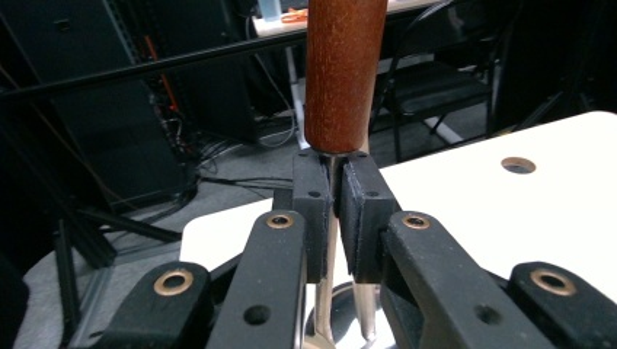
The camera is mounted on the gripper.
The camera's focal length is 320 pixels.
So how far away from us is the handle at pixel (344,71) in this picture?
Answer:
That's 8.7 centimetres.
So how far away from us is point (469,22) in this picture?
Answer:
That's 106.7 centimetres.
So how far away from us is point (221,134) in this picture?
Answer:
That's 203.2 centimetres.
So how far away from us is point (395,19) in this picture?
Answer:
That's 107.9 centimetres.
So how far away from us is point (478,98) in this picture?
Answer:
That's 119.1 centimetres.
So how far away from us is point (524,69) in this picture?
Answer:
That's 117.4 centimetres.
